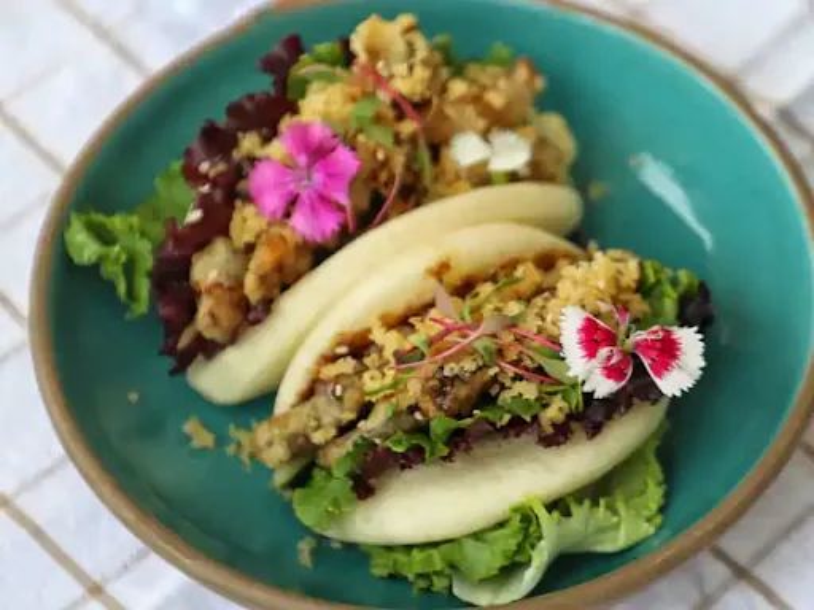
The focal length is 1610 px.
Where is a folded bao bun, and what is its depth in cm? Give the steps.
Position in the image: (488, 459)
Edge pixels: (409, 253), (495, 523)
Size in the image = √((495 − 409)² + (523 − 253)²) = 283 px
Actual size ≈ 6.9 cm
Depth = focal length × actual size ÷ size in the image = 1610 × 6.9 ÷ 283 = 39.3 cm
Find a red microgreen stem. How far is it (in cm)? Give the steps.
Position in the image: (442, 353)
Edge pixels: (395, 369), (480, 335)
Size in the image = √((480 − 395)² + (369 − 335)²) = 92 px
Actual size ≈ 2.2 cm
Depth = focal length × actual size ÷ size in the image = 1610 × 2.2 ÷ 92 = 38.5 cm
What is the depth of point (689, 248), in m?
0.440
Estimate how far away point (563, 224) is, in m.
0.435
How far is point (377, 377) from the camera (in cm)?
38.8
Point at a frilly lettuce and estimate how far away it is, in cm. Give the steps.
Position in the image: (538, 537)
Edge pixels: (379, 575), (665, 490)
Size in the image = √((665 − 379)² + (575 − 490)²) = 298 px
Actual size ≈ 7.1 cm
Depth = focal length × actual size ÷ size in the image = 1610 × 7.1 ÷ 298 = 38.4 cm
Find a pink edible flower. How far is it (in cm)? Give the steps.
Position in the image: (617, 350)
Edge pixels: (560, 342), (705, 364)
Size in the image = √((705 − 560)² + (364 − 342)²) = 147 px
Actual size ≈ 3.5 cm
Depth = focal length × actual size ÷ size in the image = 1610 × 3.5 ÷ 147 = 38.3 cm
